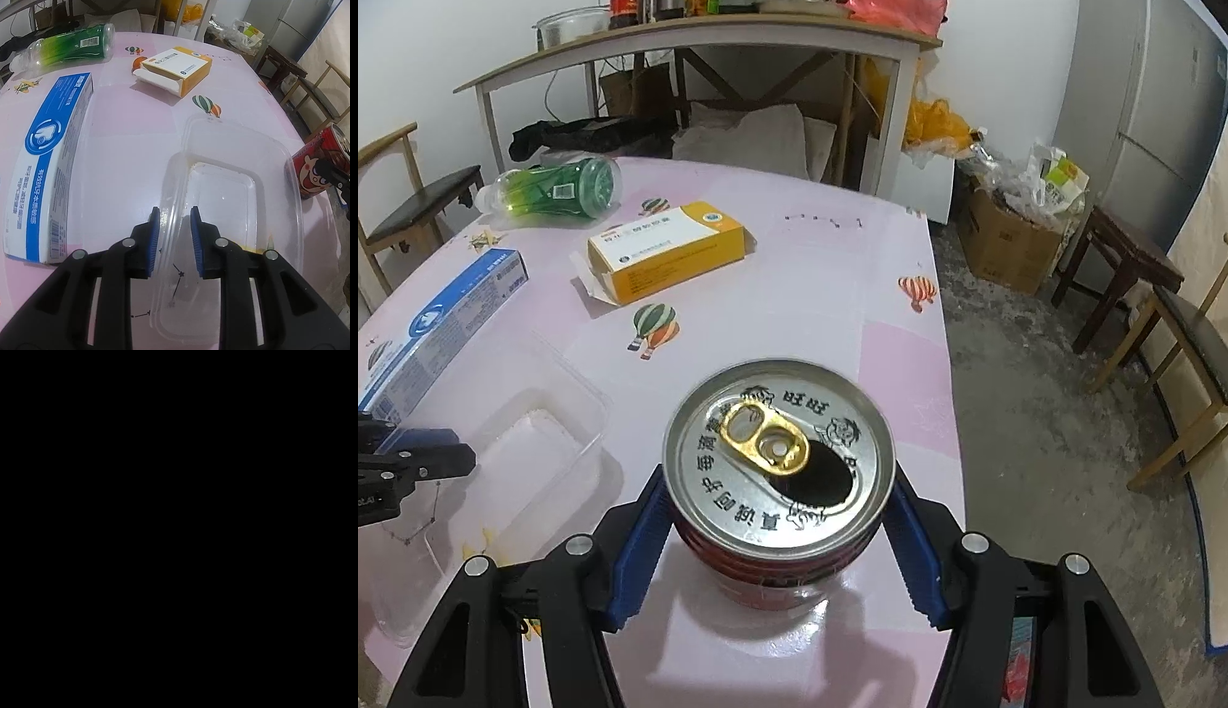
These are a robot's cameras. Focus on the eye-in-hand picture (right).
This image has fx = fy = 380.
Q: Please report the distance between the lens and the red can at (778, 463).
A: 0.093 m
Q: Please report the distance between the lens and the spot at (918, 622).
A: 0.133 m
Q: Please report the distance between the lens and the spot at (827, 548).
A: 0.079 m
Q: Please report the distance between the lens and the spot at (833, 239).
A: 0.355 m
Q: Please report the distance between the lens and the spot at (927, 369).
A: 0.246 m
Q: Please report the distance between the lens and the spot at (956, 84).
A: 1.389 m
